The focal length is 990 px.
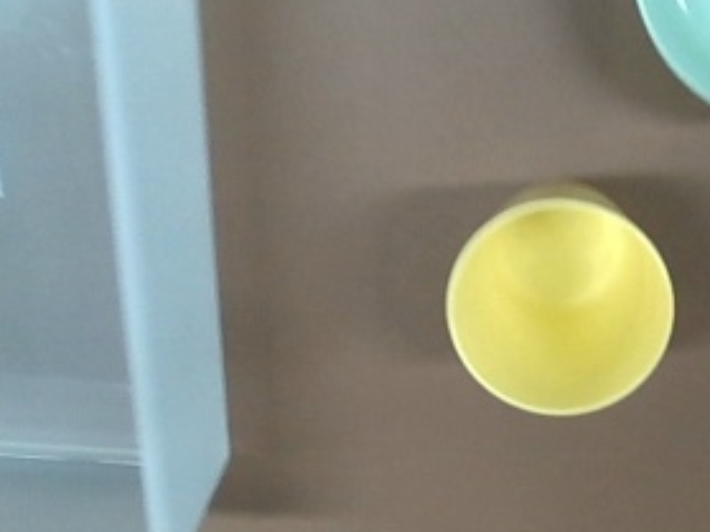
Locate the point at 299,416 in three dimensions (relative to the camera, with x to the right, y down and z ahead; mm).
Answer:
(-24, 68, 449)

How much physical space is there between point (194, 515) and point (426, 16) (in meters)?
0.220

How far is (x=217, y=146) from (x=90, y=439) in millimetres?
155

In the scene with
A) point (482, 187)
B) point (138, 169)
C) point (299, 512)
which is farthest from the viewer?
point (299, 512)

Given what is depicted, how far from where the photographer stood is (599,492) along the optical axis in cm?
43.0

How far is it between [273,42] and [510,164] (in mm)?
105

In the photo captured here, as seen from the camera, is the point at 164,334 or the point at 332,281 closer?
the point at 164,334

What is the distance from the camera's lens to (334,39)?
15.69 inches

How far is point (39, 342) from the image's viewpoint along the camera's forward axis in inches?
18.26

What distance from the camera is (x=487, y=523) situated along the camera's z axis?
1.462ft

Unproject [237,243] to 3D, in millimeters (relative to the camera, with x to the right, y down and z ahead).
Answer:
(-48, -9, 432)

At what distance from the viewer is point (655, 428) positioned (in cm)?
41.6

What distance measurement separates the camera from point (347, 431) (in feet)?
1.465

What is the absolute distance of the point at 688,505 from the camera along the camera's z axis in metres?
0.423

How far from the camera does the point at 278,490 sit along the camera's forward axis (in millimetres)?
462

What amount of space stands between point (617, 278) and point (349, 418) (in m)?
0.136

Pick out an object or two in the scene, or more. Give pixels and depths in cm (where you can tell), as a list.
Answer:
- yellow cup [558, 301]: 40.5 cm
- clear plastic bin [176, 220]
